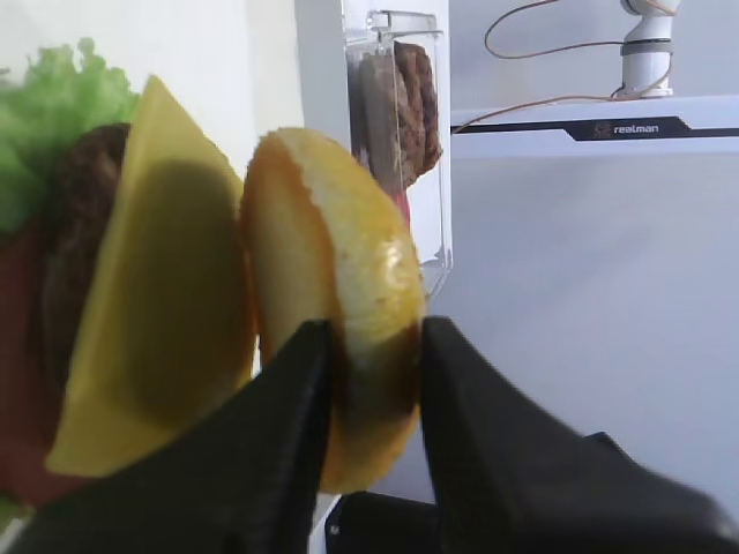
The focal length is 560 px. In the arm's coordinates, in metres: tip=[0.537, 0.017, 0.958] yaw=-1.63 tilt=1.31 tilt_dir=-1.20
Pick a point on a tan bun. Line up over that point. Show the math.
Tan bun: pixel (329, 242)
Where the gripper would land: (164, 371)
Error right in the image ≈ -0.010 m (measured parallel to the ground, though from here the point appears right of the landing spot)
Error up in the image ≈ 0.029 m
Image right, in the arm's axes = (cos(yaw), sin(yaw)) = (cos(-1.63), sin(-1.63)) = (-0.059, -0.998)
Image up, in the arm's axes = (-sin(yaw), cos(yaw)) = (0.998, -0.059)
Move = error right × image right + error up × image up = -0.010 × (-0.059, -0.998) + 0.029 × (0.998, -0.059) = (0.030, 0.008) m
Target = tip + move = (0.537, 0.017) + (0.030, 0.008) = (0.567, 0.025) m
Distance to move = √(0.030² + 0.008²) = 0.031 m
Lined up already (within 0.02 m)? 0.031 ≥ 0.02, so no
